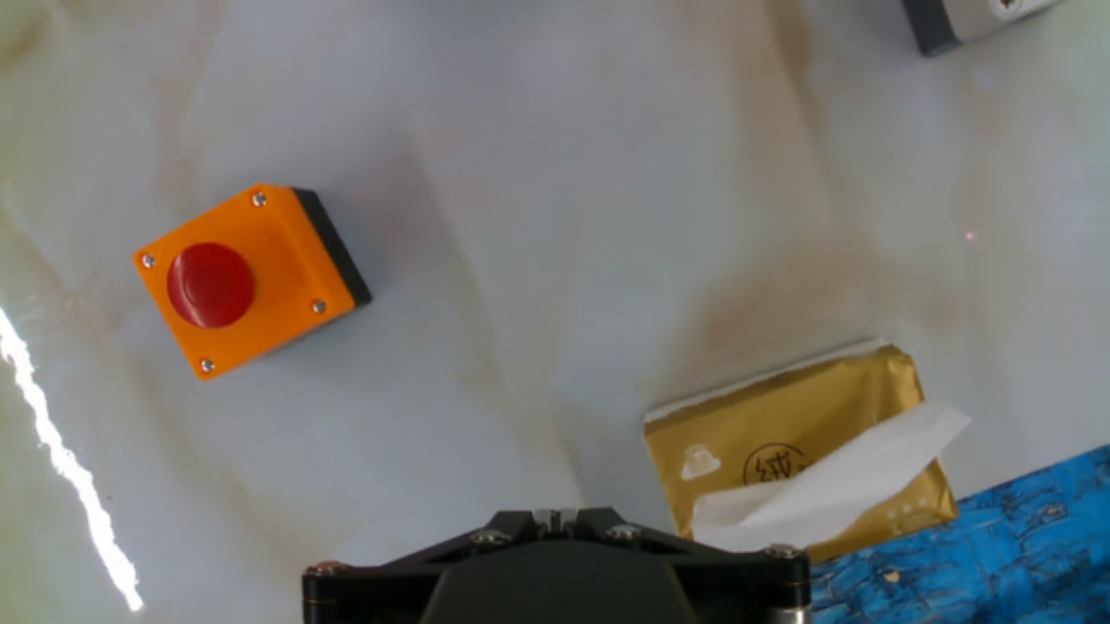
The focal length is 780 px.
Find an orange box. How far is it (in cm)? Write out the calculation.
Position in the image: (252, 278)
Endpoints: (166, 323), (335, 230)
Span in the image = √((335 − 166)² + (323 − 230)²) = 193 px
True span ≈ 9.6 cm
Distance = focal length × true span ÷ span in the image = 780 × 9.6 ÷ 193 = 38.8 cm
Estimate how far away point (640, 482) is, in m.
0.450
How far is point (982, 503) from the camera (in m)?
0.436
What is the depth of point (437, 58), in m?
0.427
